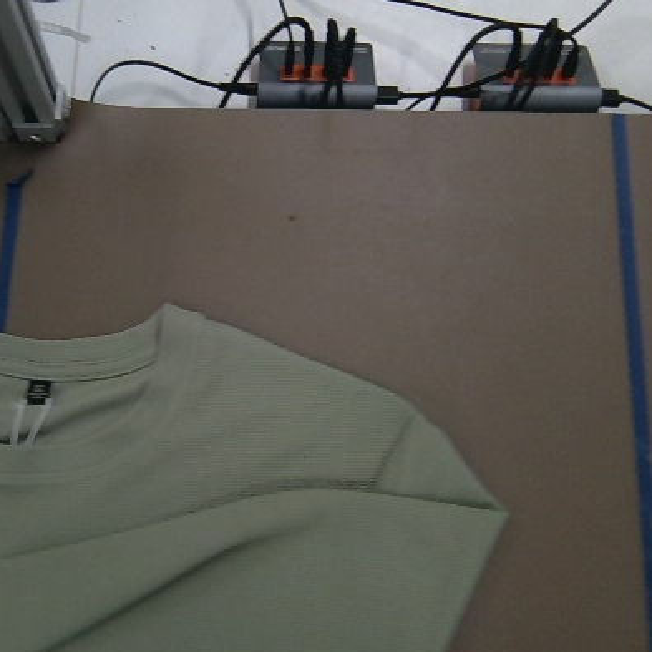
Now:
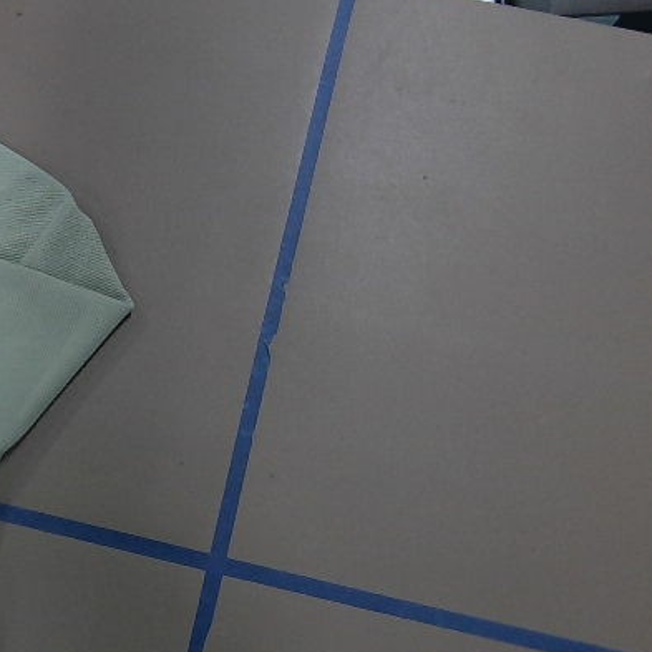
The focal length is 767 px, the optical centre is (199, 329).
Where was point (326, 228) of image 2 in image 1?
out of view
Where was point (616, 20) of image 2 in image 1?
out of view
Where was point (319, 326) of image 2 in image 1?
out of view
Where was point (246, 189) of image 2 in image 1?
[580, 361]
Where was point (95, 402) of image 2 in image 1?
[496, 625]
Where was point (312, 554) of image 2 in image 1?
out of view
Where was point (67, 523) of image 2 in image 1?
out of view
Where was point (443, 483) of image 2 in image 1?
out of view
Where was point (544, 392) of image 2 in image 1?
out of view
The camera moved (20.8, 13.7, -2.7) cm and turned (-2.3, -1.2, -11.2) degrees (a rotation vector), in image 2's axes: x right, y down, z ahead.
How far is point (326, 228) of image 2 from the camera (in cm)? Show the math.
In image 1: out of view, so can't triangulate
Depth: about 49.0 cm
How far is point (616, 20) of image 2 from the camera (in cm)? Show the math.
In image 1: out of view, so can't triangulate
Depth: about 56.5 cm
